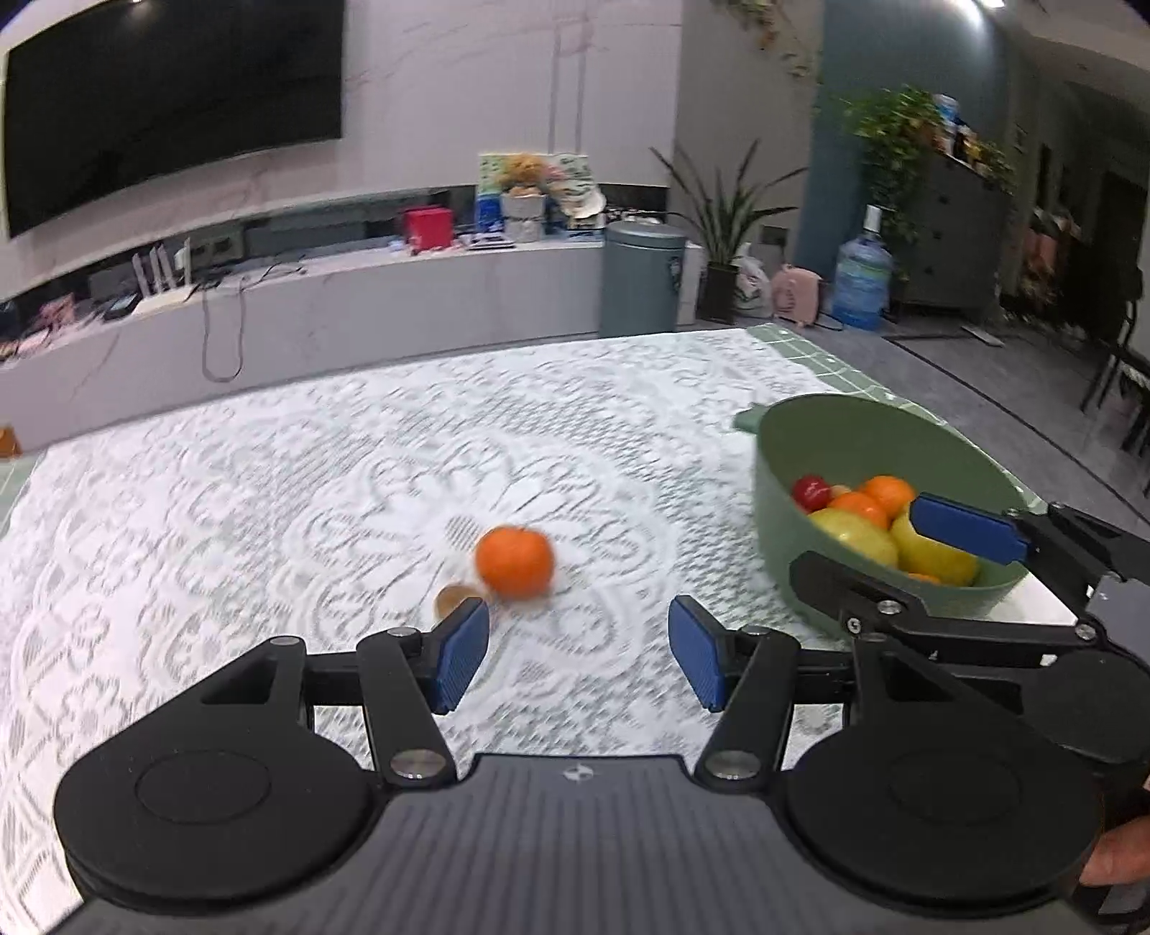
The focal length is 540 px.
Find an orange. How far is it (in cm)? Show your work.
Position in the image: (512, 559)
Edge pixels: (475, 562), (554, 562)
Size in pixels = 554 - 475 = 79 px
True size: about 4.2 cm
Depth = focal length * true size / size in pixels = 540 * 4.2 / 79 = 28.7 cm
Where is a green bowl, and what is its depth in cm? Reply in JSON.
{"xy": [848, 439], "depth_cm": 36.4}
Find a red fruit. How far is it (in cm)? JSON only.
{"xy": [812, 491], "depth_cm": 34.7}
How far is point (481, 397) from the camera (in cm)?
49.7
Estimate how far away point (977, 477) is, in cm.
30.6
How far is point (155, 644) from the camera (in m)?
0.237
